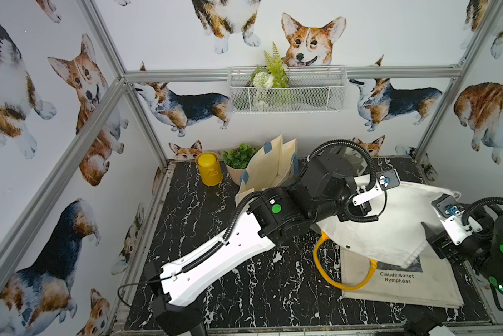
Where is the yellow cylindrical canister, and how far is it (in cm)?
(210, 171), 108.1 cm
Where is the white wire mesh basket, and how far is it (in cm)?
(309, 90), 86.3 cm
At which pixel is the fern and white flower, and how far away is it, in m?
(266, 77), 0.840 m
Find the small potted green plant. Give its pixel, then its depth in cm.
(236, 161), 104.5 cm
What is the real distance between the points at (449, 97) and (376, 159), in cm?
36.9
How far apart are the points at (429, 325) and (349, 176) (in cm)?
51.6
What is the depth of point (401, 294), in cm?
83.7
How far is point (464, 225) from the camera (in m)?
0.443
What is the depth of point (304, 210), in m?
0.436
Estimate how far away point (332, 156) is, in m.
0.438
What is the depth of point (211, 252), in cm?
41.3
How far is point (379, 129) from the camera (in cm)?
116.3
